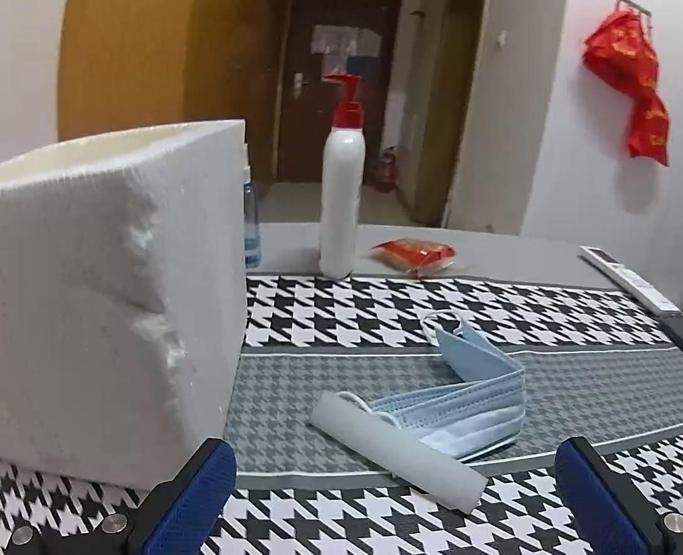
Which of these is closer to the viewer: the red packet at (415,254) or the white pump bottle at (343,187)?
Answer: The white pump bottle.
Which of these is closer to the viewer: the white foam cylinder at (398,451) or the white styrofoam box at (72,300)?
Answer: The white styrofoam box.
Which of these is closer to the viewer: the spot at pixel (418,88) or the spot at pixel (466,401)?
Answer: The spot at pixel (466,401).
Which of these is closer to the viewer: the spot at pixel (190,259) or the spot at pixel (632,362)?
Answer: The spot at pixel (190,259).
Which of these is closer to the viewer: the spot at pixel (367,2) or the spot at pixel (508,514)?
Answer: The spot at pixel (508,514).
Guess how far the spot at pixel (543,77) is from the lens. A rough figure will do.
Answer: ~45in.
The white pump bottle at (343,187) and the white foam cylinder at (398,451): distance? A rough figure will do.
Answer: ~9in.
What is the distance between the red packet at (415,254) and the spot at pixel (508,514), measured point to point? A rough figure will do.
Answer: ~11in.
